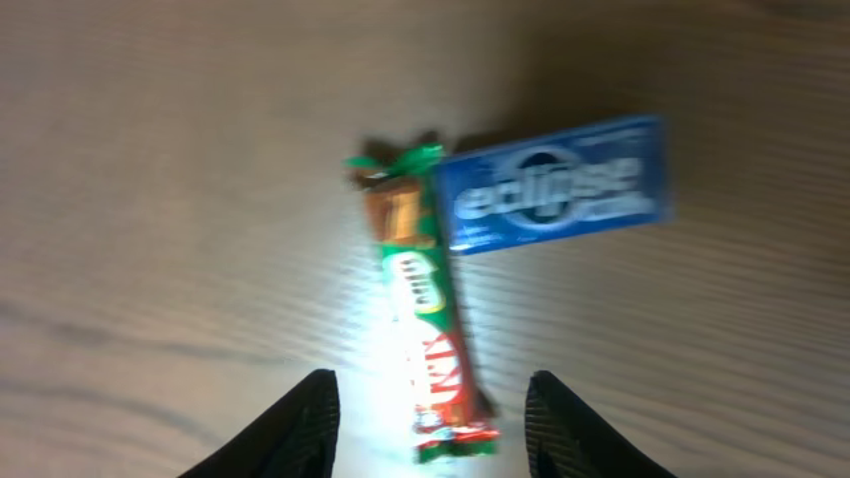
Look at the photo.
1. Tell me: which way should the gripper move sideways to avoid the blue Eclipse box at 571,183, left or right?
Left
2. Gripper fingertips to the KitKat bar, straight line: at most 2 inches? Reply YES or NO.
NO
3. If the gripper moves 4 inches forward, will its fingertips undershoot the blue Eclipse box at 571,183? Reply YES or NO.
NO
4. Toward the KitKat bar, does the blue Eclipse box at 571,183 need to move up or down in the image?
Down
